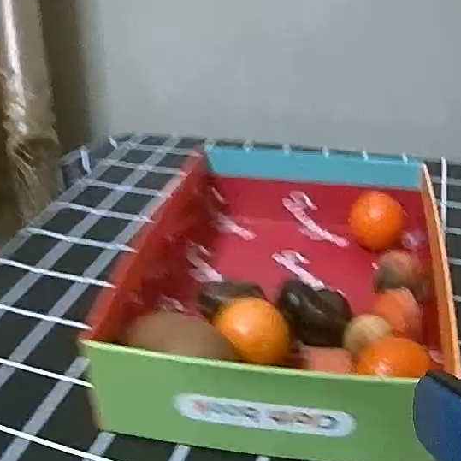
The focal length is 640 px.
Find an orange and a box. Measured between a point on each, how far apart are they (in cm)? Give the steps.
Orange: pixel (375, 215), depth ≈ 42.6 cm
Box: pixel (266, 215), depth ≈ 48.3 cm
Gap in the image plane ≈ 7.1 cm
Depth gap = 48.3 − 42.6 = 5.7 cm
Total distance = √(gap in the image plane² + depth gap²) = √(7.1² + 5.7²) = 9.1 cm
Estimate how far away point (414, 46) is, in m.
0.588
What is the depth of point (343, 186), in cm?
46.0
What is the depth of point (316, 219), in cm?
47.5
